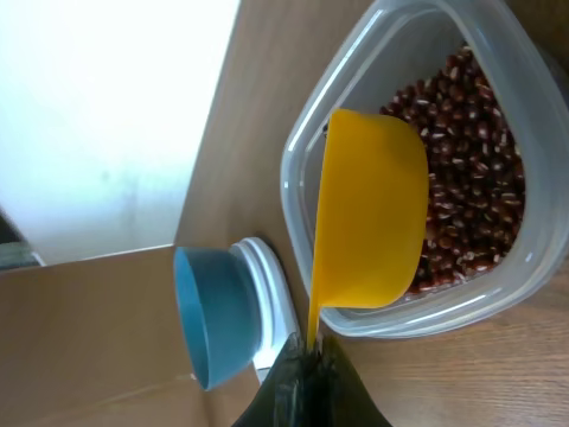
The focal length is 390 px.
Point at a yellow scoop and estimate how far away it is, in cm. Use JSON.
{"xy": [373, 179], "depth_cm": 9.9}
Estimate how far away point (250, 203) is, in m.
0.528
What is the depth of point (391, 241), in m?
0.099
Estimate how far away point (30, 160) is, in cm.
65.3
